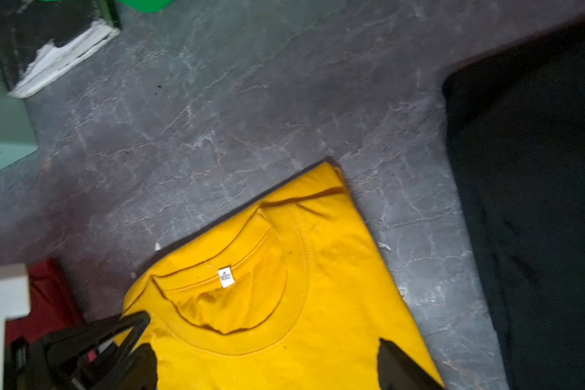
**Question:** Okay so which is closer to the fingers, the cloth at (533, 110) or the yellow t-shirt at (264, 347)?
**Answer:** yellow t-shirt

